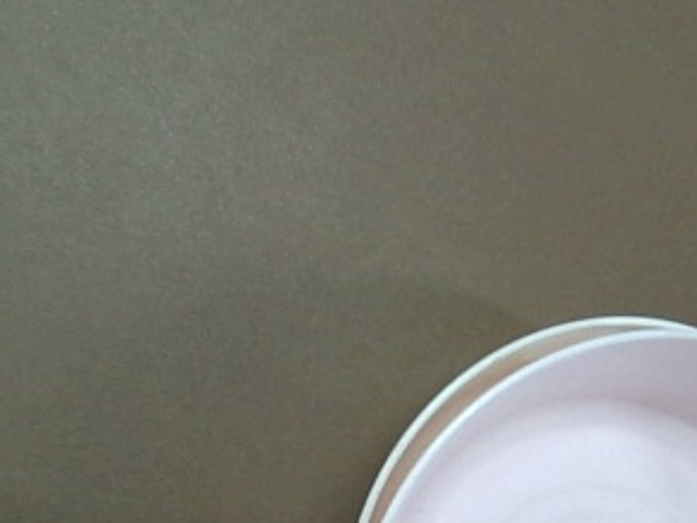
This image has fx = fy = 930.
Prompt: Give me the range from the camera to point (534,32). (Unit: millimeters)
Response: ~238 mm

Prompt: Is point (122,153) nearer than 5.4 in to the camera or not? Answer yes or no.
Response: no

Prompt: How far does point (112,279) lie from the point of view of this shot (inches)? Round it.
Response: ~8 in

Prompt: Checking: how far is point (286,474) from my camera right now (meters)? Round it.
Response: ~0.22 m

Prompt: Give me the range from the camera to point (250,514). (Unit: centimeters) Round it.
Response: ~21 cm

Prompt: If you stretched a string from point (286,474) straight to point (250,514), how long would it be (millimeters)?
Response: ~12 mm

